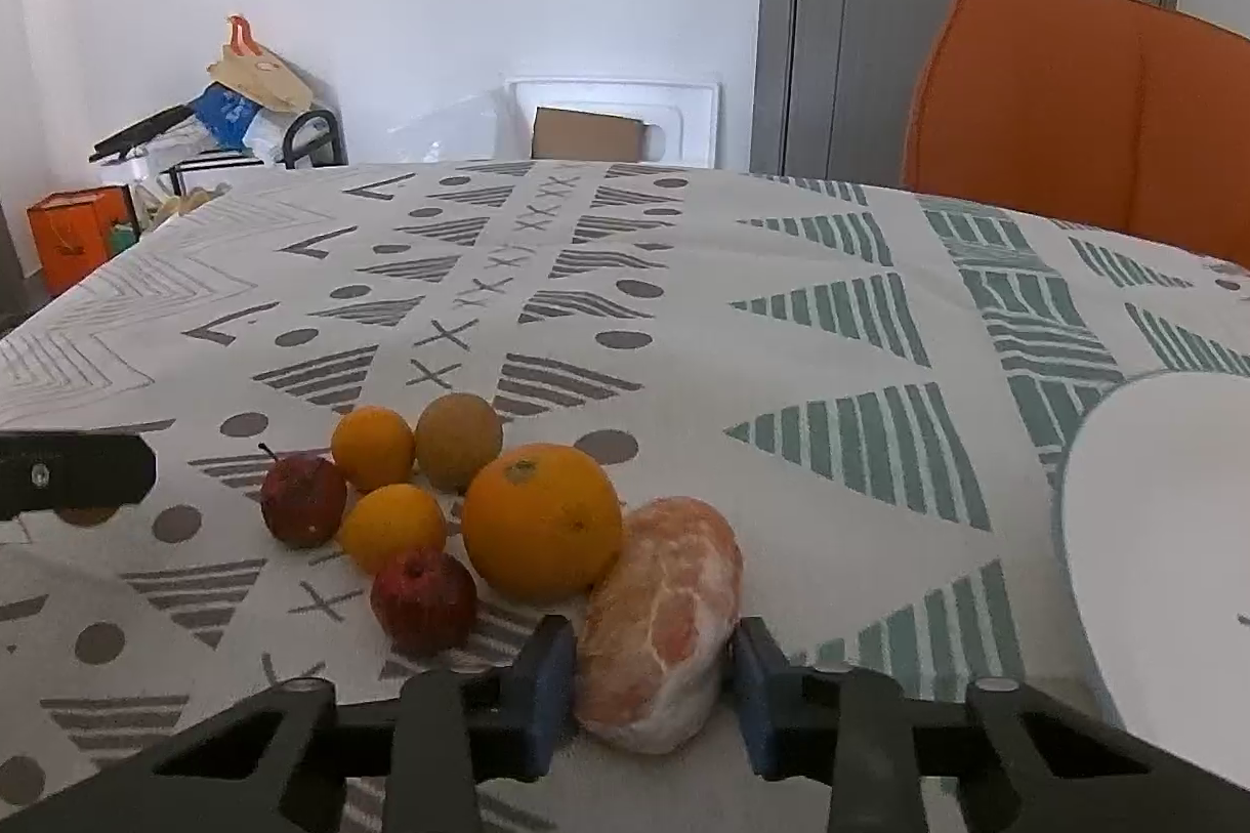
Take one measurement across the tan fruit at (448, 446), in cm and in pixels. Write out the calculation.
Real span ≈ 2.7 cm
Edges: (423, 473), (488, 403)
Span in the image = √((488 − 423)² + (473 − 403)²) = 96 px
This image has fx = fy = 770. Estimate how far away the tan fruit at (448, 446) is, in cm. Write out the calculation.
Distance from the camera = focal length × real span ÷ span in the image = 770 × 2.7 ÷ 96 = 21.7 cm
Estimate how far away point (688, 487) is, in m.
0.212
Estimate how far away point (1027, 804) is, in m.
0.060
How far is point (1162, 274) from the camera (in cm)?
34.8
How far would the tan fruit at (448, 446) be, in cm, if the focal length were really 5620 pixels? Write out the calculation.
Distance from the camera = focal length × real span ÷ span in the image = 5620 × 2.7 ÷ 96 = 158.1 cm
